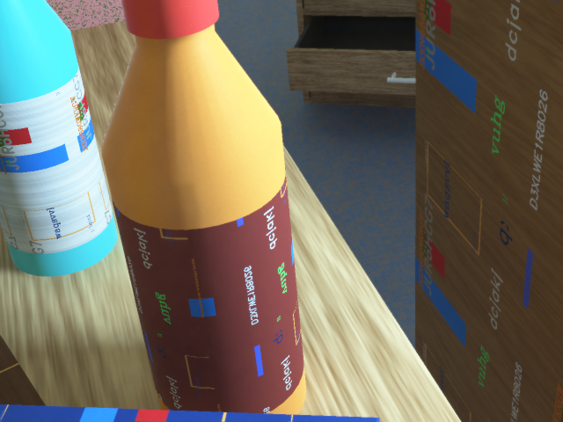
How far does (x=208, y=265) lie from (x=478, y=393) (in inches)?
27.12

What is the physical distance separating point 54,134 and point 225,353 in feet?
0.513

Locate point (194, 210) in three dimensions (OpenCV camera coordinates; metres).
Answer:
(-0.028, 0.000, 0.289)

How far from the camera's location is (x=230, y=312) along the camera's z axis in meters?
0.315

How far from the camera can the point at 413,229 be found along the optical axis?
169.6cm

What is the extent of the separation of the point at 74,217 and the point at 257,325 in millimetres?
160

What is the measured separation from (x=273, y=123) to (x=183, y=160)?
37mm

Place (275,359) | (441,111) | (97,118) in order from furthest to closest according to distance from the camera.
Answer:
(441,111) → (97,118) → (275,359)

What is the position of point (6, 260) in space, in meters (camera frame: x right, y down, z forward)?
(-0.148, 0.027, 0.475)

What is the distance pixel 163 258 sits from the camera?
0.302 metres

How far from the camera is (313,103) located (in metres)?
2.161

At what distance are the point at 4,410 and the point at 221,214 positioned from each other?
3.59 inches

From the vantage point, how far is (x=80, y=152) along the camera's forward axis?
0.435 metres

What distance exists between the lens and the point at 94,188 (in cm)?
45.1

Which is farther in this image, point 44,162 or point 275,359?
point 44,162

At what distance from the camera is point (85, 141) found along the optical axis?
1.435ft

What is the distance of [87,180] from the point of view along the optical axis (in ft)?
1.457

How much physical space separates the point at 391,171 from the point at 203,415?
1.635 meters

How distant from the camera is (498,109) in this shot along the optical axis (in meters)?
0.734

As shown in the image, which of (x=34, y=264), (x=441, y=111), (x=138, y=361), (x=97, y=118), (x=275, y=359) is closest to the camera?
(x=275, y=359)

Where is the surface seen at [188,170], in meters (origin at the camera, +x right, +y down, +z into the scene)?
(-0.030, -0.013, 0.282)

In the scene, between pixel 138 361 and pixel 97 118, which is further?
pixel 97 118

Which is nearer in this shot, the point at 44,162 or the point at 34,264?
the point at 44,162
